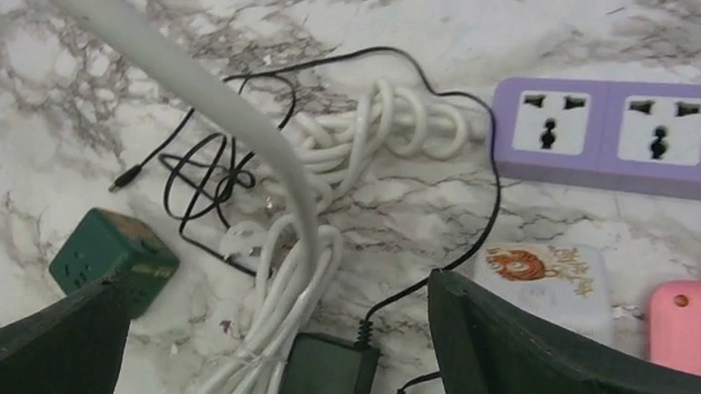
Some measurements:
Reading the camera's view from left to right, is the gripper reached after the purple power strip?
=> No.
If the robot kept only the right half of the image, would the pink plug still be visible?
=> Yes.
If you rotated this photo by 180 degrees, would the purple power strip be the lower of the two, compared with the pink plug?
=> Yes.
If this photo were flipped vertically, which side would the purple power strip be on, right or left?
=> Right.
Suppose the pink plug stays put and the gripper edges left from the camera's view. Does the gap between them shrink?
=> No.
